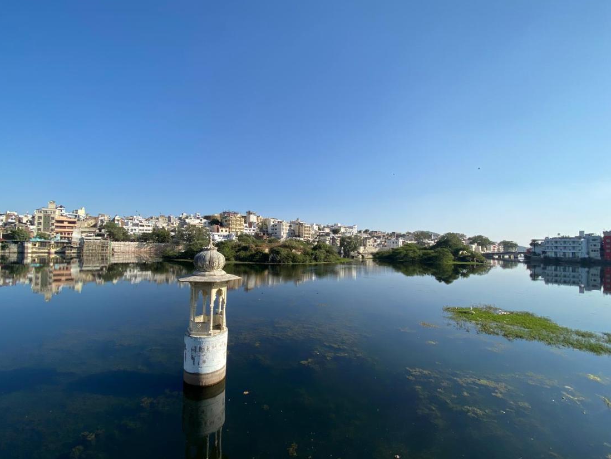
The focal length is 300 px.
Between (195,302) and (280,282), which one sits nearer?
(195,302)

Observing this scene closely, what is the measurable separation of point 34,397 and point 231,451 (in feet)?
21.4

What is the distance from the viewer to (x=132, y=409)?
26.4 feet

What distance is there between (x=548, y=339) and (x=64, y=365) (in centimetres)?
2156

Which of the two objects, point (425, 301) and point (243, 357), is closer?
point (243, 357)

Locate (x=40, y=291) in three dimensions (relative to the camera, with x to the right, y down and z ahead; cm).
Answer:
(-2171, 519, 2453)

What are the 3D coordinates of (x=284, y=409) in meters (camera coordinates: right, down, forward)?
(-0.60, 5.08, 8.30)

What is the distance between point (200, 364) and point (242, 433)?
2516mm

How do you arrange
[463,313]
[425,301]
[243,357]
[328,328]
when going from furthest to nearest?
[425,301] → [463,313] → [328,328] → [243,357]

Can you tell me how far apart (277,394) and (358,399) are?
8.02ft

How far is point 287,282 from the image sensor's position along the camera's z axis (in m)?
35.0

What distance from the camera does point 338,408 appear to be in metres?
8.44

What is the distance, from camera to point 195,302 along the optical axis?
9496 mm

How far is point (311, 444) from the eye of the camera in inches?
269

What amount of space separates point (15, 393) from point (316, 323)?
1267 cm

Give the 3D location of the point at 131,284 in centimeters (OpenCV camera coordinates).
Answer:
(-1727, 559, 2962)

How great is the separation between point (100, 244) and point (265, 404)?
250 ft

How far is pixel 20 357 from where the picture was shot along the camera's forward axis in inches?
449

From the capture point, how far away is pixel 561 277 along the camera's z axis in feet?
160

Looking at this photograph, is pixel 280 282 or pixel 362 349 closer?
pixel 362 349

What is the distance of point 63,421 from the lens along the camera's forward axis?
745cm

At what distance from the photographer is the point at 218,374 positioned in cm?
935

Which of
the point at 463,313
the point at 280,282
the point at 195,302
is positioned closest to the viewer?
the point at 195,302
